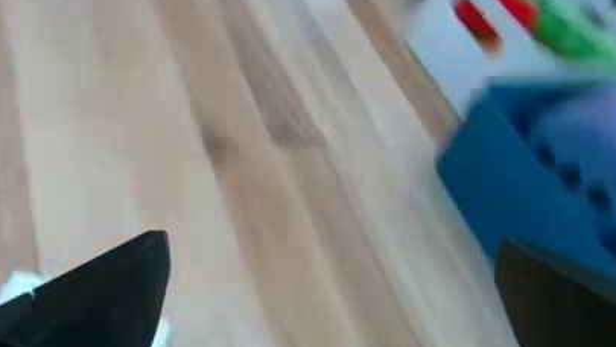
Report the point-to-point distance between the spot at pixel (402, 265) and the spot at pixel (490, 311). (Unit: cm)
5.9
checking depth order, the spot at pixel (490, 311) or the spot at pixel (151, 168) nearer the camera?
spot at pixel (151, 168)
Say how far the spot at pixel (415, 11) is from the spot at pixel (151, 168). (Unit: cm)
33.7
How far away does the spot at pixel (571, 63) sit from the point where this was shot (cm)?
42.4
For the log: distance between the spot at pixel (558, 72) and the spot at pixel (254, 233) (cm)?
23.3
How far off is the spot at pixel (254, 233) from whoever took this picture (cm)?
25.1
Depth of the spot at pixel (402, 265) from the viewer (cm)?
28.0
